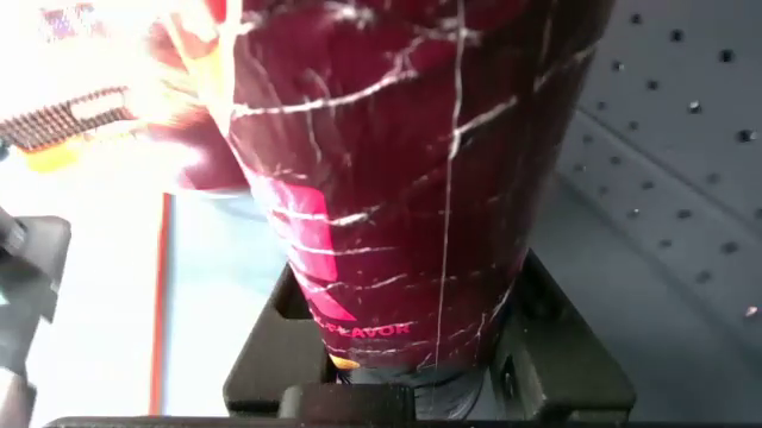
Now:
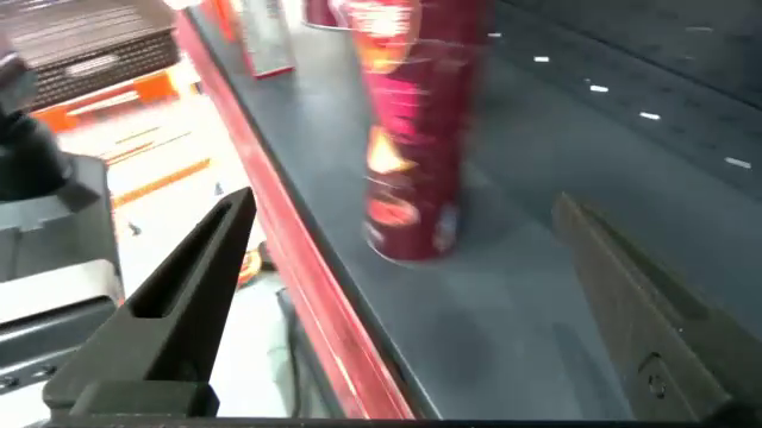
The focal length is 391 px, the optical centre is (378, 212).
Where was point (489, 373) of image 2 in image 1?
out of view
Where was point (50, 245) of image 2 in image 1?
out of view
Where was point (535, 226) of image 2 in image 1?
out of view
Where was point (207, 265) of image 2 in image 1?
on the gripper
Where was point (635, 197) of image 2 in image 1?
out of view
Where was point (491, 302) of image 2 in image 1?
out of view
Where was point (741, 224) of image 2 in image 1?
out of view
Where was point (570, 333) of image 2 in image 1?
out of view
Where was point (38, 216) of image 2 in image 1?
out of view
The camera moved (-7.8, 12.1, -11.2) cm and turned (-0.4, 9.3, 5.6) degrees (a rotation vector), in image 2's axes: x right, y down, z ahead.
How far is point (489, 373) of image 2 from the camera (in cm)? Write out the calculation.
In image 1: out of view, so can't triangulate
Depth by eye ~ 21.7 cm
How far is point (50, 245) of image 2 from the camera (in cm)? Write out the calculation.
In image 1: out of view, so can't triangulate
Depth by eye ~ 40.1 cm
